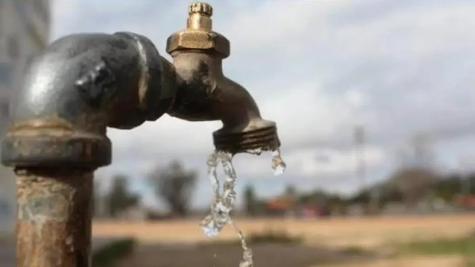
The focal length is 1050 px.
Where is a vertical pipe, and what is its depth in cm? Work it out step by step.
Position in the image: (54, 216)
Edges: (53, 266), (54, 168)
Apparent span = √((54 − 53)² + (266 − 168)²) = 98 px
True span ≈ 3.5 cm
Depth = focal length × true span / apparent span = 1050 × 3.5 / 98 = 37.5 cm
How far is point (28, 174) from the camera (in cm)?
37.7
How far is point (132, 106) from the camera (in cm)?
38.4
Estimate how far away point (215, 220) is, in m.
0.406
